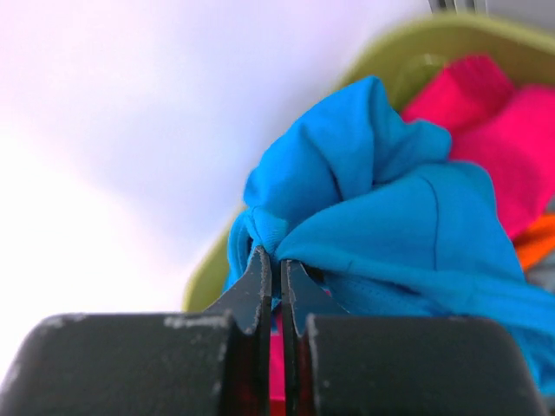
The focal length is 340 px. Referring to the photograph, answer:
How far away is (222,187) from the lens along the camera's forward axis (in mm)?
300

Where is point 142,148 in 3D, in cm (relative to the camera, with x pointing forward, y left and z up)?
(23.1, 9.5, 4.3)

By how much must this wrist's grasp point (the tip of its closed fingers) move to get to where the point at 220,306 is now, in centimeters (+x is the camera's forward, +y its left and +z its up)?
(-6.4, 1.3, -0.4)

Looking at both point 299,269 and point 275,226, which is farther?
point 275,226

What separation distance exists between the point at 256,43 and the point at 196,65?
0.148 ft

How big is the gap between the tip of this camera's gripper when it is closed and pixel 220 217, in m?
0.184

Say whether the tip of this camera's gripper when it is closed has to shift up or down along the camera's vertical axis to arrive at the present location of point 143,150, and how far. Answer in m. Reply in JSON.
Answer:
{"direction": "up", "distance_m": 0.062}

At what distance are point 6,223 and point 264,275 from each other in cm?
19.3

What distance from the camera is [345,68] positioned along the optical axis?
28.8cm

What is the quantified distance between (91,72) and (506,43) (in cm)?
25.8

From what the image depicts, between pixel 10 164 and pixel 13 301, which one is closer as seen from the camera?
pixel 10 164

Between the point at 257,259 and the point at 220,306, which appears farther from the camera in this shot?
the point at 257,259

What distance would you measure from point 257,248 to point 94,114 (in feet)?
0.448

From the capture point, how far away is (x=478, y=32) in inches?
9.07

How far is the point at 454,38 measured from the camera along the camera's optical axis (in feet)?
0.809

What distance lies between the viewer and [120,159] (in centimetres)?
22.6

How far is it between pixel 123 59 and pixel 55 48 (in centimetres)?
3.2

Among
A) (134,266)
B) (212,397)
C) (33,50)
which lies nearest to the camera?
(212,397)

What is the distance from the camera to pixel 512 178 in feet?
0.783

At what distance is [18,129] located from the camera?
18.1 centimetres

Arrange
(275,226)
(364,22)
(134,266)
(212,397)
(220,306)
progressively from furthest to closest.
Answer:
1. (134,266)
2. (364,22)
3. (275,226)
4. (220,306)
5. (212,397)

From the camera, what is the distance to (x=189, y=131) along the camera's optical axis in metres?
0.244

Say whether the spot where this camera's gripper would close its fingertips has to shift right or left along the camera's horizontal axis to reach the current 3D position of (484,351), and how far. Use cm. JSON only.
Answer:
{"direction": "right", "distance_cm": 2.1}

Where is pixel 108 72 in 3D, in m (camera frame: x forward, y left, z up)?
(0.189, 0.097, 0.079)

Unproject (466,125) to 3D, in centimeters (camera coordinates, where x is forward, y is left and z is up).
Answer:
(28.2, -15.5, 7.2)

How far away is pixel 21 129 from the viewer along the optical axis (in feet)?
0.595

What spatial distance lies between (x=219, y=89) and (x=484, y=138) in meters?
0.199
